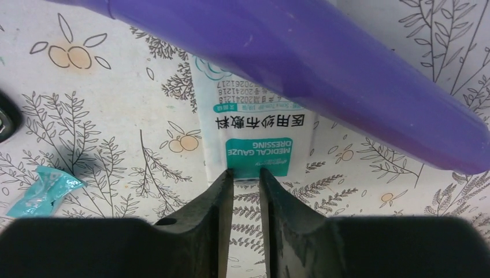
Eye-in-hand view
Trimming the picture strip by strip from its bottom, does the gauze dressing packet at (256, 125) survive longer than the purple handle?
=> no
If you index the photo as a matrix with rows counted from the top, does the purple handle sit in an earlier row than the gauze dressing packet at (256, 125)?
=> yes
